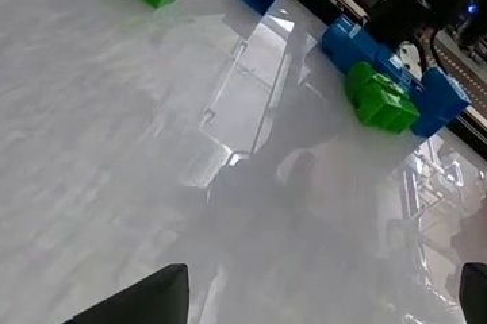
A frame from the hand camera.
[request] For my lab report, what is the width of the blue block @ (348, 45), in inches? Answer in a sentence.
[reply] My estimate is 2.0 inches.
